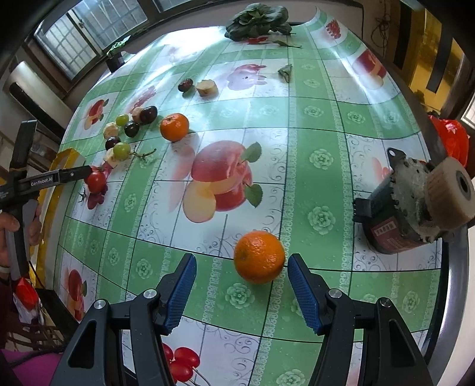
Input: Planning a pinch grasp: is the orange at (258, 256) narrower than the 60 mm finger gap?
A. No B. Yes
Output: B
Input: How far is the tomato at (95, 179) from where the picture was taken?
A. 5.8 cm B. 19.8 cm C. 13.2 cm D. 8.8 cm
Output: B
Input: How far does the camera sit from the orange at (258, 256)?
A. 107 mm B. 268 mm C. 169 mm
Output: A
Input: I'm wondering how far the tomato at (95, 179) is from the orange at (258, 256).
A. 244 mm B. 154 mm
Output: A
